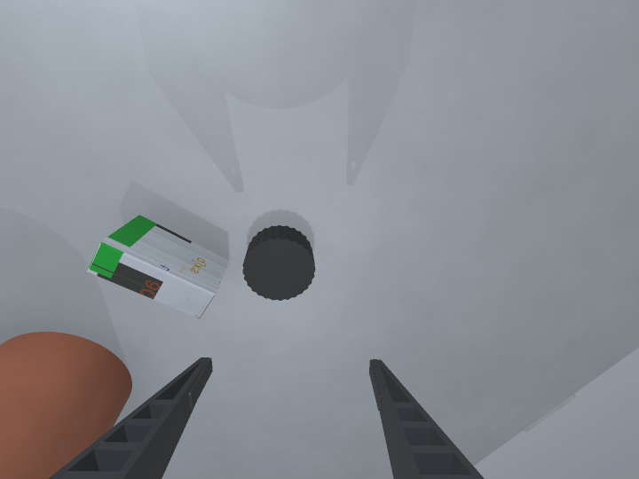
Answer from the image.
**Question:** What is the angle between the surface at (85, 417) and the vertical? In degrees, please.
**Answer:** About 1 deg.

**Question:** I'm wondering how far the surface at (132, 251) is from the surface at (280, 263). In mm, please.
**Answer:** About 77mm.

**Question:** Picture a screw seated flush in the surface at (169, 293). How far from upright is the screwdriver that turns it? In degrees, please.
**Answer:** About 0 deg.

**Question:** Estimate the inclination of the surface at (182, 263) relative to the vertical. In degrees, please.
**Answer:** About 0 deg.

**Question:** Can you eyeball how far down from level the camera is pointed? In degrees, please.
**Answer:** About 65 deg.

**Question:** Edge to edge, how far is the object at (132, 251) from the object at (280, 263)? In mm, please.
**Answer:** About 12mm.

